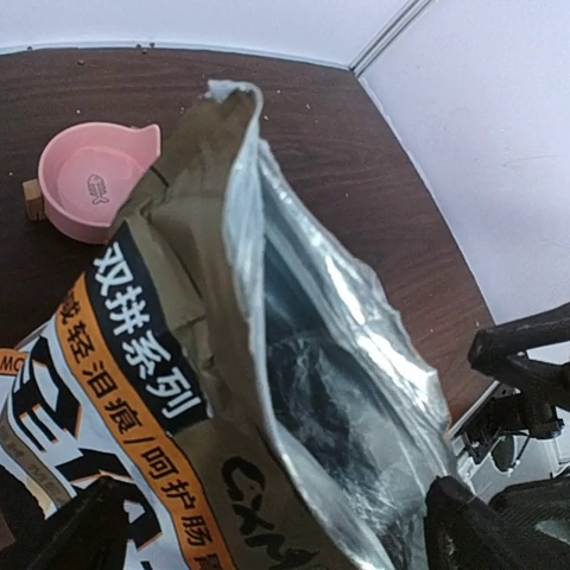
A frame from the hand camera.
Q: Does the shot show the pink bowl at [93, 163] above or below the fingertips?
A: Above.
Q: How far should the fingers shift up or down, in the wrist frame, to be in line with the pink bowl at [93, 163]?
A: Up 0.060 m.
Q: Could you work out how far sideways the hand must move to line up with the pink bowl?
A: Left 0.190 m.
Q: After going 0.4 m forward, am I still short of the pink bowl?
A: No.
